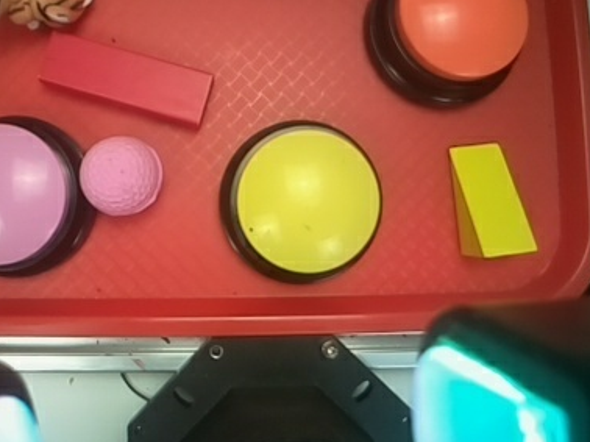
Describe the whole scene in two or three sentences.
A red tray holds three round buttons with dark bases, one yellow, one orange and one light purple, along with a pink textured ball, a long red block and a yellow wedge-shaped block. Part of a striped orange and black object shows at the top left. Dark gripper parts and a bright turquoise glow are visible along the bottom edge.
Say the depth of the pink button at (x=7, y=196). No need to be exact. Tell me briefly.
About 23 centimetres.
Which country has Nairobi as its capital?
Kenya
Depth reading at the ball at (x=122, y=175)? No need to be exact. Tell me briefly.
Its depth is about 24 centimetres.
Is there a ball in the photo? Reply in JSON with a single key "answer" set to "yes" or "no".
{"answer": "yes"}
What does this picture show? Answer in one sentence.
It shows a red tray seen from above, with colourful round buttons, two blocks and a small pink ball on it.
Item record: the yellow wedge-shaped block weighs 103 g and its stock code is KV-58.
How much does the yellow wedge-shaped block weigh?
103 g
